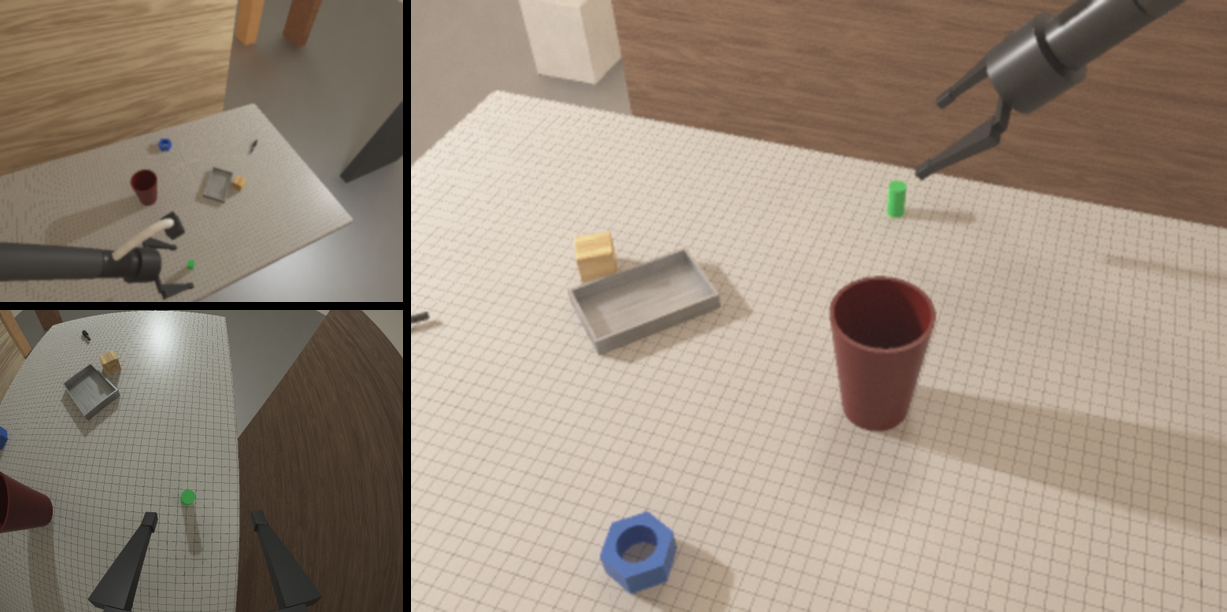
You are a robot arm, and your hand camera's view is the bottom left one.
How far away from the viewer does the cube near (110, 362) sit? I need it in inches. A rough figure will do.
9 inches
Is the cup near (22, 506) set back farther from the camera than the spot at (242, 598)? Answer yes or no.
no
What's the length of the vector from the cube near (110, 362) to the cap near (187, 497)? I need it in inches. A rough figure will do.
10 inches
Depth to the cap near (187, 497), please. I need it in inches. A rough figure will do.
8 inches
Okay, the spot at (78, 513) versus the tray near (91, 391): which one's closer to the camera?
the spot at (78, 513)
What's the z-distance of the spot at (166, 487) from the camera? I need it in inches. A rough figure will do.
9 inches
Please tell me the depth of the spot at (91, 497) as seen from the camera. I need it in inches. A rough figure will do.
8 inches
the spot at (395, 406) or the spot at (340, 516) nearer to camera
the spot at (395, 406)
